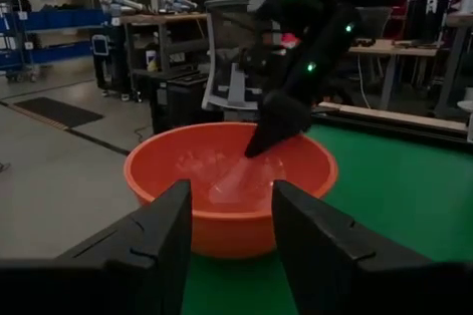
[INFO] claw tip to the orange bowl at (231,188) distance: 0.310 meters
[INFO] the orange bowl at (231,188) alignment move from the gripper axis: right 0.017 meters, then down 0.144 meters
